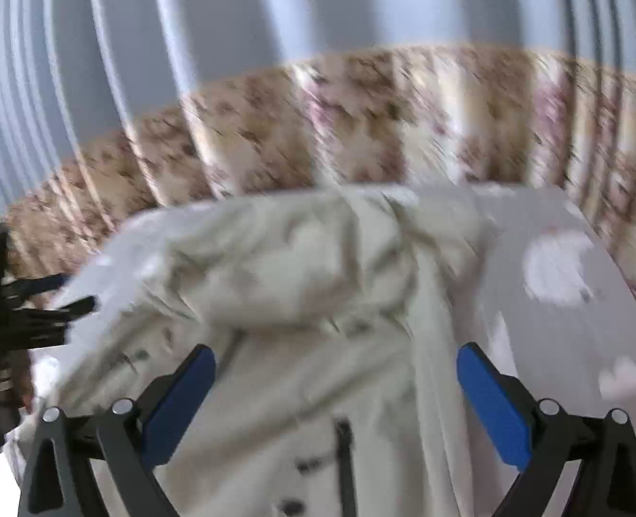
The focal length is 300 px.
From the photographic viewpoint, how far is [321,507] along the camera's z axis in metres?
0.134

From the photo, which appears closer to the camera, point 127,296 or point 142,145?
point 127,296

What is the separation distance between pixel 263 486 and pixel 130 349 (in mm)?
264

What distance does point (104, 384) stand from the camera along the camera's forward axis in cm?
25.6

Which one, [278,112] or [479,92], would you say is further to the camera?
[278,112]

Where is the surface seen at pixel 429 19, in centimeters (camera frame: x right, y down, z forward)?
(18.2, -40.9, 35.6)

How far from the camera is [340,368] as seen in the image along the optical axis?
236mm

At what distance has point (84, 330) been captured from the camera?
327 millimetres

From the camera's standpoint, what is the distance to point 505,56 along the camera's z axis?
0.369 m

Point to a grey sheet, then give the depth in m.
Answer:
(568, 326), 0.207 m

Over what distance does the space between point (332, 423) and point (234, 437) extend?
0.076m

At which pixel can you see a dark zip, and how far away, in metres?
(345, 470), 0.161 metres

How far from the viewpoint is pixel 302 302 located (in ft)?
0.890

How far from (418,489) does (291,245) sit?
279 millimetres

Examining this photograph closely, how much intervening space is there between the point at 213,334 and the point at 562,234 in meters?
0.467

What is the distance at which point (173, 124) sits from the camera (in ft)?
2.143

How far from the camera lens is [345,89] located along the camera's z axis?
19.52 inches

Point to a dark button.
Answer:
[292,508]

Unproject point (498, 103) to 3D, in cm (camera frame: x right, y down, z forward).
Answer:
(34.6, -30.4, 43.8)
